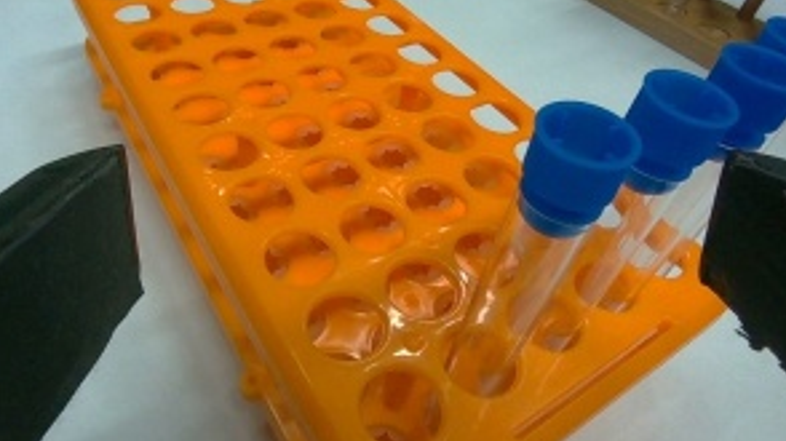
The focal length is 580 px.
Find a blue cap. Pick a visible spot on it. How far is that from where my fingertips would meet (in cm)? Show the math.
Where the fingertips would meet: pixel (413, 186), depth: about 11.4 cm
Blue cap: pixel (589, 134), depth: about 9.7 cm
Ahead = object depth - fingertip depth = 9.7 - 11.4 = -1.7 cm
Right of the fingertips: about 2.8 cm
Down from the fingertips: about -1.0 cm
Distance = sqrt(ahead^2 + right^2 + down^2) = sqrt((-1.7)^2 + 2.8^2 + (-1.0)^2) = 3.4 cm
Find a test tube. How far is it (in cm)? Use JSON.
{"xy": [578, 177], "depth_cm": 8.9}
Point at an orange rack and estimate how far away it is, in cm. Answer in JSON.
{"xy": [327, 134], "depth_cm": 18.7}
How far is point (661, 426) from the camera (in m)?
0.178
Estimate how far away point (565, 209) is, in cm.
9.4
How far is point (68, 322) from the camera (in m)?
0.069
